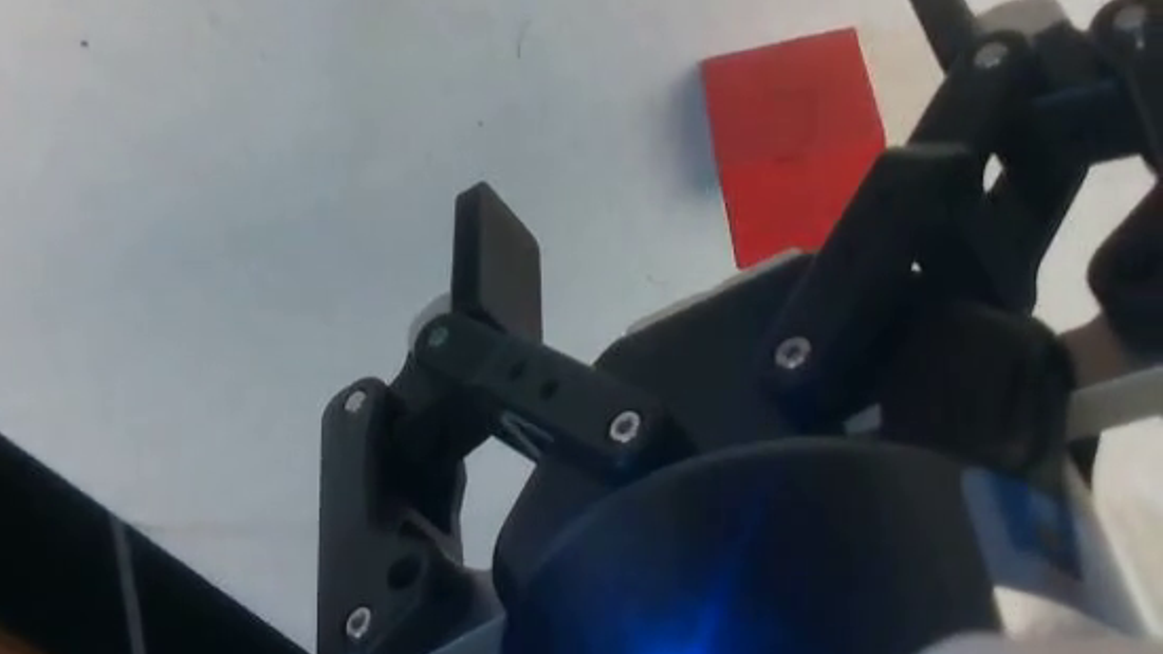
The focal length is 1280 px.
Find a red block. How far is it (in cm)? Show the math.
Pixel: (798, 136)
Edges: (717, 165), (880, 129)
Size in pixels = sqrt((880 - 717)^2 + (165 - 129)^2) = 167 px
Physical size ≈ 4.7 cm
Distance = focal length * physical size / size in pixels = 1280 * 4.7 / 167 = 36.0 cm
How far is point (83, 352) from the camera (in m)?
0.529
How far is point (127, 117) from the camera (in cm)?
43.0
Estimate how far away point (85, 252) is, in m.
0.482
